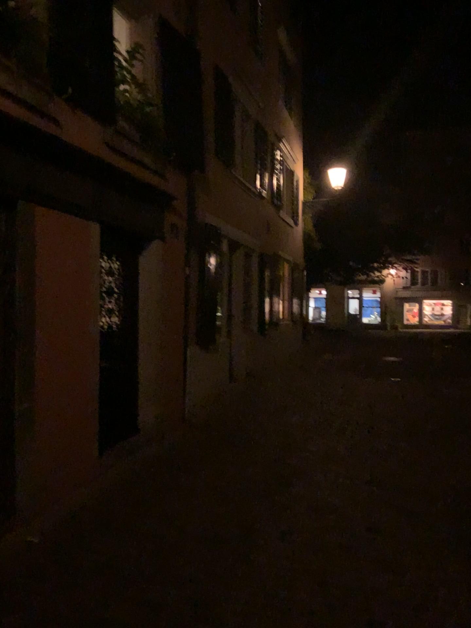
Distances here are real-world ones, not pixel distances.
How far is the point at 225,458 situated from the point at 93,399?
1292 mm

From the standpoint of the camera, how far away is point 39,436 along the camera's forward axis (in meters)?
3.64

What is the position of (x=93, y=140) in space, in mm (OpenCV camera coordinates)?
(-1134, -1342, 4203)

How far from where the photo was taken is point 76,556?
3002 millimetres

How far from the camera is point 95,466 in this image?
4.37 m

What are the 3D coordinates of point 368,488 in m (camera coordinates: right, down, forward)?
(1.01, 1.37, 3.98)

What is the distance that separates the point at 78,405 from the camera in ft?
13.5

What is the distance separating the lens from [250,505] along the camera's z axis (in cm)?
371

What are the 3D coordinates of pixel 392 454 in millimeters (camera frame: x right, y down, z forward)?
(1441, 1338, 4777)

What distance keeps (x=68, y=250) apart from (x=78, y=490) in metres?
1.81

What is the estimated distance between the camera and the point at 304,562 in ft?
9.71

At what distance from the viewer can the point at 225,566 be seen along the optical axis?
2939mm

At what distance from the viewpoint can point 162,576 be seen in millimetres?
2836

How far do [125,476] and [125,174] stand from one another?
8.51 feet

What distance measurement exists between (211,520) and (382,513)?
116cm

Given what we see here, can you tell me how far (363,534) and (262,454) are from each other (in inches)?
66.0

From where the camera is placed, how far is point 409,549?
3055mm
